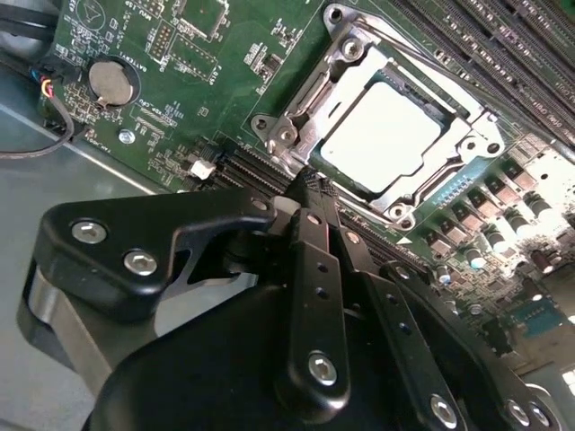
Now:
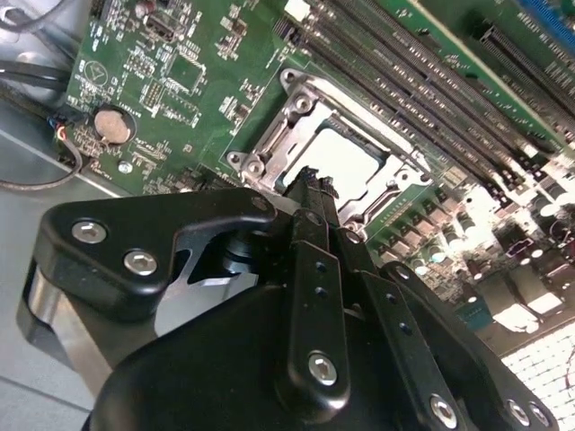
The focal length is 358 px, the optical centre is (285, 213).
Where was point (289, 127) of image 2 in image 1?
[332, 81]
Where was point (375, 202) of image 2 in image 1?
[431, 178]
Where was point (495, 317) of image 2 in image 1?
[569, 318]
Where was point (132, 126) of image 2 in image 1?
[135, 82]
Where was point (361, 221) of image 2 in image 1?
[411, 202]
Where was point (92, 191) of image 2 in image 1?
[87, 166]
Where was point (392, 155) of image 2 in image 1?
[457, 118]
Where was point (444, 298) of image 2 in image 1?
[499, 296]
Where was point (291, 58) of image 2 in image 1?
out of view
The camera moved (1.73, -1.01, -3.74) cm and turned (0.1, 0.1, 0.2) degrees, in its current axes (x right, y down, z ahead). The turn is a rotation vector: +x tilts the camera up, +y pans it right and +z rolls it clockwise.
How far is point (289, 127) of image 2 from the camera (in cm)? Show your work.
Match in image 1: (332, 81)
Lens distortion: small
With the camera's turn undone = (332, 81) rotated by (-0.1, -0.1, -0.2) degrees = (331, 82)
Parallax in y = 82 - 127 = -45 px
Pixels from centre = 82 - 213 = -131 px
Depth = (focal length · move down - pixels from centre · move ahead) / parallax = (358 · (-1.01) - (-131) · (-3.74)) / (-45) = (-361.58 - 489.94) / (-45) = -851.52 / (-45) = 18.9 cm
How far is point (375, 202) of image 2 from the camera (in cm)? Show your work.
Match in image 1: (431, 178)
Lens distortion: small
With the camera's turn undone = (431, 178) rotated by (-0.1, -0.1, -0.2) degrees = (430, 178)
Parallax in x = 430 - 375 = 55 px
Pixels from centre = 430 - 285 = 145 px
Depth = (focal length · move right - pixels from centre · move ahead) / parallax = (358 · 1.73 - 145 · (-3.74)) / 55 = (619.34 - (-542.3)) / 55 = 1161.64 / 55 = 21.1 cm
